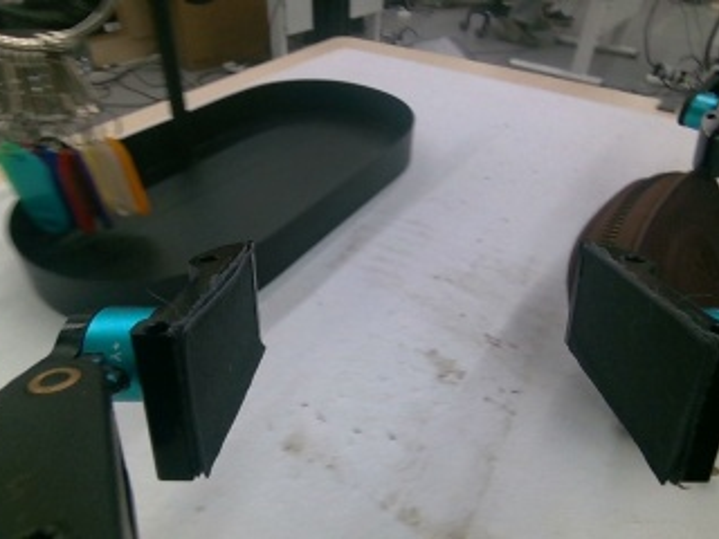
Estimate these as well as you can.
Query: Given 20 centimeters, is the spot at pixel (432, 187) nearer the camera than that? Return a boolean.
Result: false
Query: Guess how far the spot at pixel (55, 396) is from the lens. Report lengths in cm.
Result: It's about 6.3 centimeters away.
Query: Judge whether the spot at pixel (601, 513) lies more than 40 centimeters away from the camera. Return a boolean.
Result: false
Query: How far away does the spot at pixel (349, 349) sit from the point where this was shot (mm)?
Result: 231 millimeters from the camera.
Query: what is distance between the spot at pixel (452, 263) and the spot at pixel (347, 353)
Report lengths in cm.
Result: 9.2 centimeters or so.
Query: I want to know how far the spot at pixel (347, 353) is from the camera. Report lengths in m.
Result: Around 0.229 meters.
